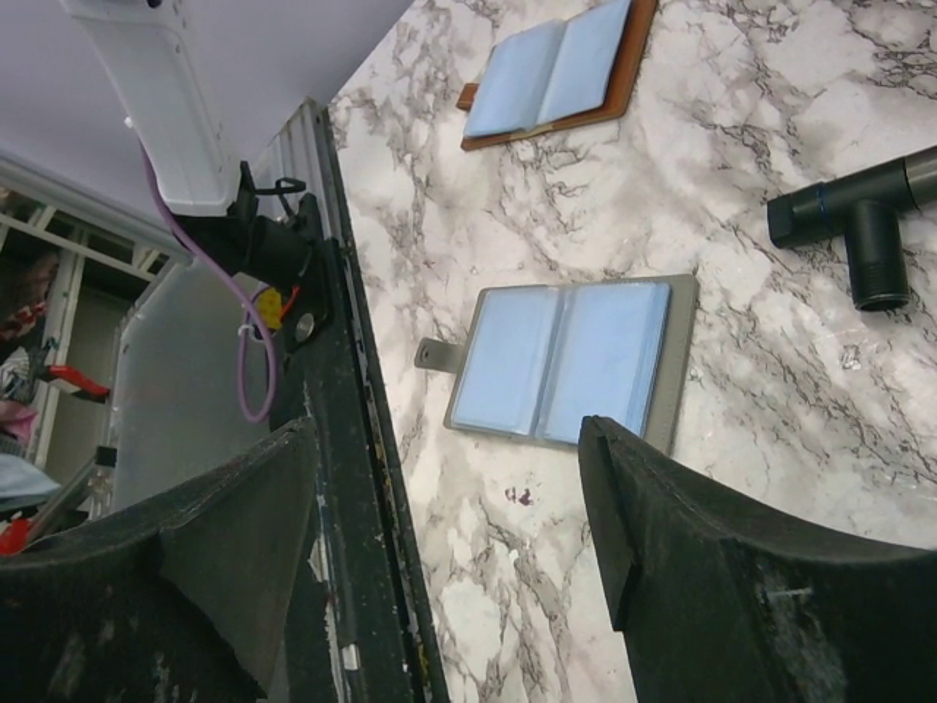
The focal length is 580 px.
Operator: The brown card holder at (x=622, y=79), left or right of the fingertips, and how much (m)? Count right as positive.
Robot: 0.108
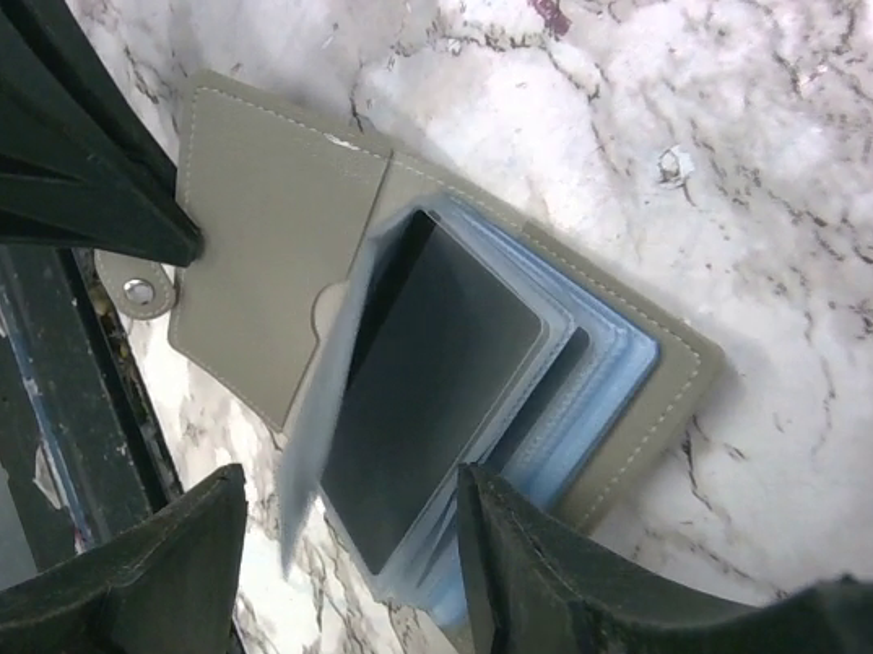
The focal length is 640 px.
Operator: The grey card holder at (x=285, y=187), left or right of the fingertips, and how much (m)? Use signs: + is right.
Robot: -0.020
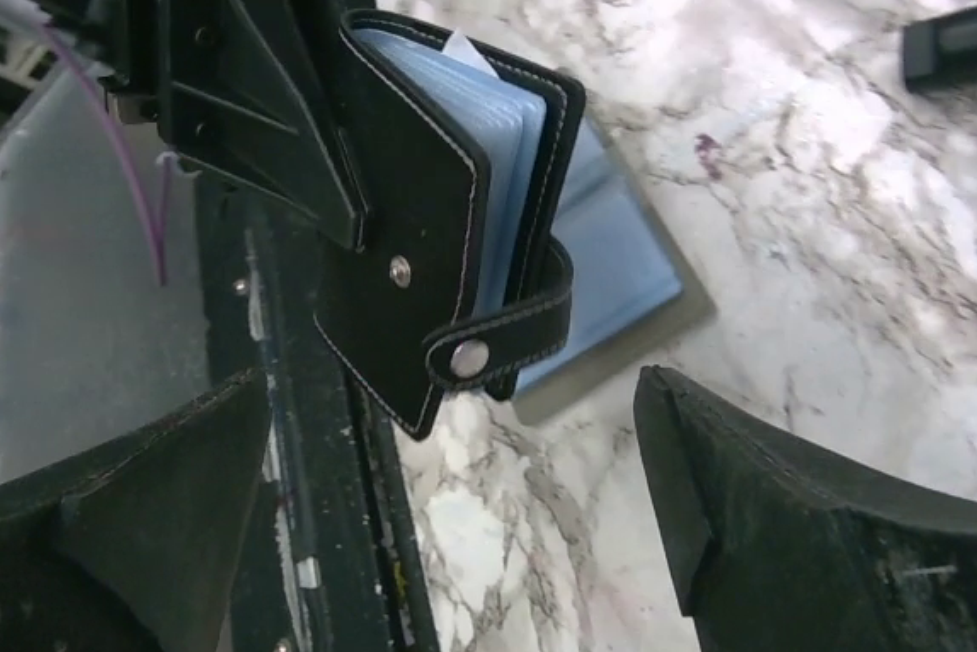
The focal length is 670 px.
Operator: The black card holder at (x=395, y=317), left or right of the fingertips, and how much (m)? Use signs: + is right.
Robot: -0.018
